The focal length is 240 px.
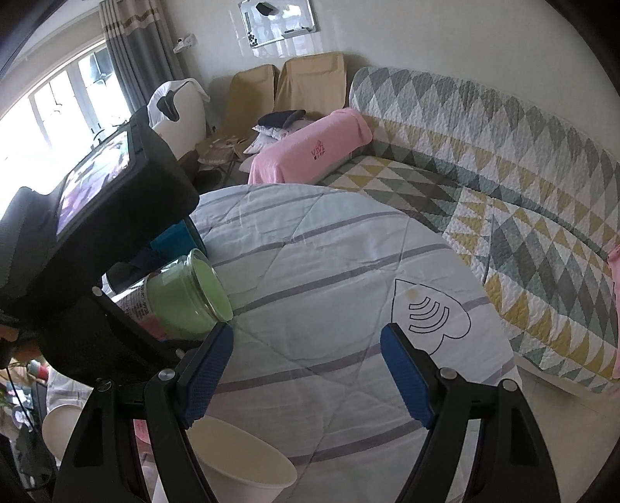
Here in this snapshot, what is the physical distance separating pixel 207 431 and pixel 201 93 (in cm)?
210.0

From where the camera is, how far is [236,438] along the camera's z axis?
0.112 metres

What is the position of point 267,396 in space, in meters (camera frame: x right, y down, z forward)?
(-0.026, 0.086, 0.139)

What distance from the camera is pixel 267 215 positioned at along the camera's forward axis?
0.261m

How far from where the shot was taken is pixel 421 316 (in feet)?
0.506

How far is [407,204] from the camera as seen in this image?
2.472 feet

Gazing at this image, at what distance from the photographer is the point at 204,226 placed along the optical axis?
274 mm

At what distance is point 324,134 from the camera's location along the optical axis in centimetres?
81.8

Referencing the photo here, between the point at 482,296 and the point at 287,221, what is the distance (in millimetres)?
200

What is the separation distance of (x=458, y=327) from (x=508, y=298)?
49.7cm

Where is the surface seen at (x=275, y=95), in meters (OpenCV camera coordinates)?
(-0.204, -1.112, 1.267)

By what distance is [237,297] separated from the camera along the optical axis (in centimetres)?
19.7

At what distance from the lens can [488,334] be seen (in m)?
0.132

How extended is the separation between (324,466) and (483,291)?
0.177 meters

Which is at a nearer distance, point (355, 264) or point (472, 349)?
point (472, 349)

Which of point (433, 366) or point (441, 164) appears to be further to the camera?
point (441, 164)

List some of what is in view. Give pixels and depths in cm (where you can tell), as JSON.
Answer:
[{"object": "table", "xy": [329, 271], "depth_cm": 19.6}, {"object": "patterned sofa", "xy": [504, 174]}, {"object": "white paper cup", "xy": [240, 468]}]

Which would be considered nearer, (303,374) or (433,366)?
(433,366)
